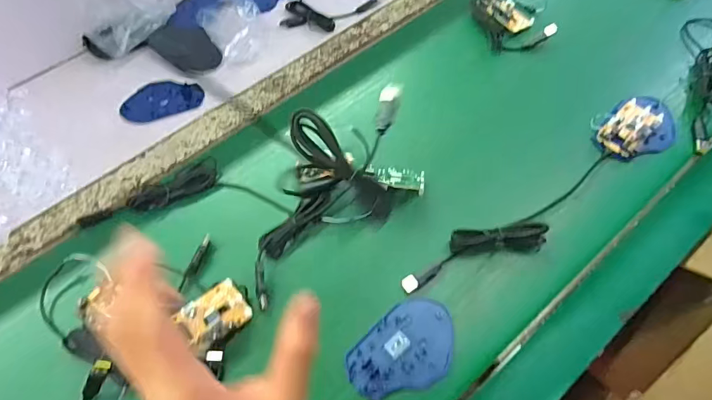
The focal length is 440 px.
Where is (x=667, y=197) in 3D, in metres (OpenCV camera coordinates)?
(0.344, -0.002, 0.484)

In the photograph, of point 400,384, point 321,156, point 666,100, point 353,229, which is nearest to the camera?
point 321,156

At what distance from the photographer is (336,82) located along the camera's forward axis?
608 millimetres

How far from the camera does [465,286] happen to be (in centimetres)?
44.5

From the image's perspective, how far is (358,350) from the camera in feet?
1.38

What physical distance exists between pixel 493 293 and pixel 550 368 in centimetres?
8.3

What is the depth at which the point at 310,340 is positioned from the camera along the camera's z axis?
245mm

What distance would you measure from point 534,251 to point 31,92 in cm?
71.3

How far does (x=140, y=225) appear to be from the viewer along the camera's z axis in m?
0.50

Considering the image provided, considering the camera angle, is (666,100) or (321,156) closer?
(321,156)

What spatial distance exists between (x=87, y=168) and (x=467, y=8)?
0.57m

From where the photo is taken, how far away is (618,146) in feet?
1.69

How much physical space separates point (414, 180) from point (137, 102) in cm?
40.1

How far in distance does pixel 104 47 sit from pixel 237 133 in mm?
257

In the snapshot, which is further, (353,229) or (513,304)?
(353,229)

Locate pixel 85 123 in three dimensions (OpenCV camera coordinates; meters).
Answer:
(-0.366, -0.103, 0.593)

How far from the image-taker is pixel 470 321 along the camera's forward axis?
431 millimetres

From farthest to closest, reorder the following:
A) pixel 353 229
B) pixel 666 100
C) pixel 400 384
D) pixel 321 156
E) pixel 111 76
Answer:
pixel 111 76
pixel 666 100
pixel 353 229
pixel 400 384
pixel 321 156

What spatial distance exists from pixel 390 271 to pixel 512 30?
0.41m

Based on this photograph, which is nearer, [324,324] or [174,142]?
[324,324]

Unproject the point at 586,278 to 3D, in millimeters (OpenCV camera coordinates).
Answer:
(233, 80, 442)

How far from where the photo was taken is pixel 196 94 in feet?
2.00

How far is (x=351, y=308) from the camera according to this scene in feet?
1.45
